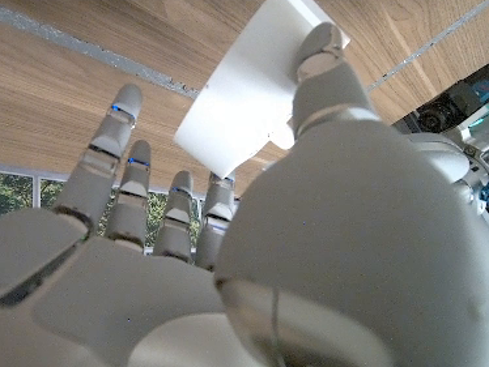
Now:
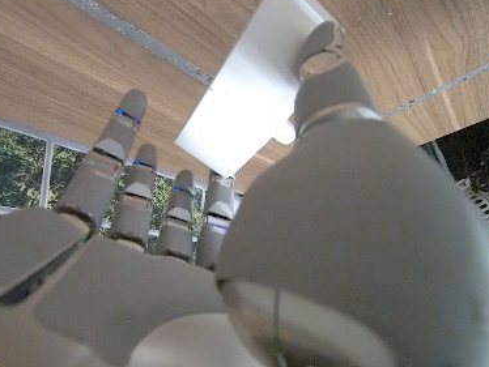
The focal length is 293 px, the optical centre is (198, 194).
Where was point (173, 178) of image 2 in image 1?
[166, 191]
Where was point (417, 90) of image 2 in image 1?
[388, 63]
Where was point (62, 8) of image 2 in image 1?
[26, 41]
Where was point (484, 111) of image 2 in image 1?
[457, 73]
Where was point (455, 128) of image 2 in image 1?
[433, 94]
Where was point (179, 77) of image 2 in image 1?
[153, 90]
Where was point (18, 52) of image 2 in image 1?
out of view
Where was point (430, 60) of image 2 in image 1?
[394, 31]
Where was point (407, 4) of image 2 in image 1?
out of view
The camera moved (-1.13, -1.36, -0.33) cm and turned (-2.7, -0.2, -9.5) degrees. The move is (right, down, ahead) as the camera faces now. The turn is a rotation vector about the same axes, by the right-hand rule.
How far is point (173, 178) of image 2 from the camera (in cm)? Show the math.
Match in image 1: (166, 191)
Lens distortion: small
Without the rotation = (166, 191) rotated by (2.7, 0.2, 9.5) degrees = (169, 172)
Parallax in y = 172 - 178 = -6 px, too small to triangulate
Estimated depth ≈ 69.9 cm
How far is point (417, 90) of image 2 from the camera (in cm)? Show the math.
Match in image 1: (388, 63)
Lens distortion: small, but non-square pixels can throw off triangulation
Estimated depth ≈ 53.0 cm
